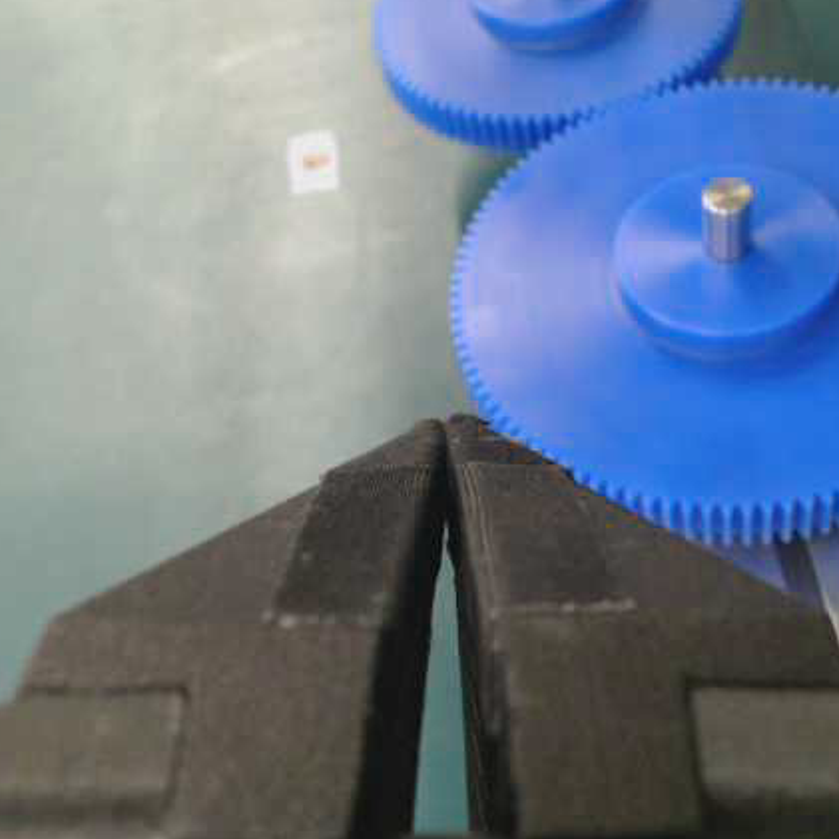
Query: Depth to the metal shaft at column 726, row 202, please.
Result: 31.5 cm
